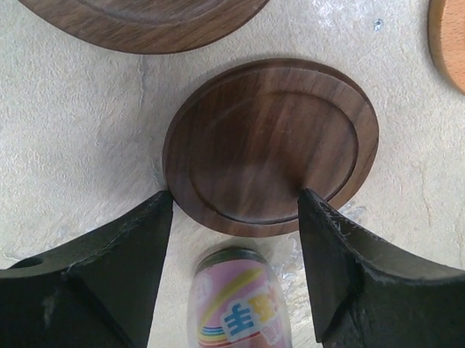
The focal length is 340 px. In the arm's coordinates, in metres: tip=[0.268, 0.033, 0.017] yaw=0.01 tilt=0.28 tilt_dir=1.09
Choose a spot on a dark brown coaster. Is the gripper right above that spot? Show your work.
Dark brown coaster: pixel (276, 127)
Where the gripper would land: (235, 197)
Error right in the image ~ 0.016 m
Error up in the image ~ 0.035 m
Image right, in the arm's axes = (cos(yaw), sin(yaw)) = (cos(0.01), sin(0.01)) = (1.000, 0.010)
Image up, in the arm's axes = (-sin(yaw), cos(yaw)) = (-0.010, 1.000)
Move = error right * image right + error up * image up = 0.016 * (1.000, 0.010) + 0.035 * (-0.010, 1.000) = (0.016, 0.035) m
New position = tip + move = (0.268, 0.033) + (0.016, 0.035) = (0.284, 0.068) m
Distance to move = sqrt(0.016**2 + 0.035**2) = 0.038 m
Lined up (within 0.02 m)? 0.038 >= 0.02, so no
